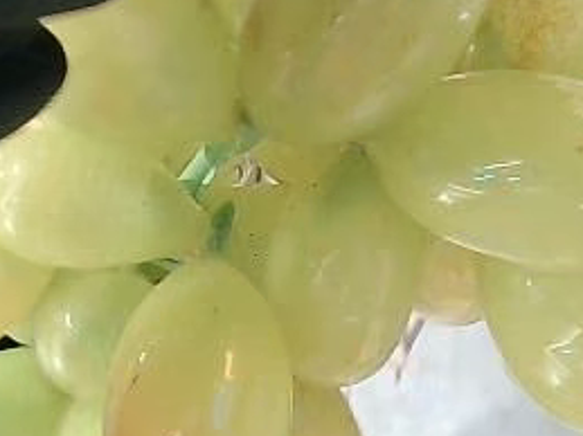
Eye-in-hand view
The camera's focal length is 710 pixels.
How much distance separates the camera from the point at (64, 111), in metres? Number only.
0.090
How much distance separates the camera from the point at (178, 407), in metres? Number only.
0.080
How much distance separates the camera from the point at (487, 192), in metres? Number only.
0.086
How much distance separates the camera from the point at (365, 194), in metres? Number only.
0.095
How much distance separates the camera from the point at (86, 117), in metres? Number only.
0.090
How much distance separates the camera from the point at (368, 302), in metres? Number only.
0.094
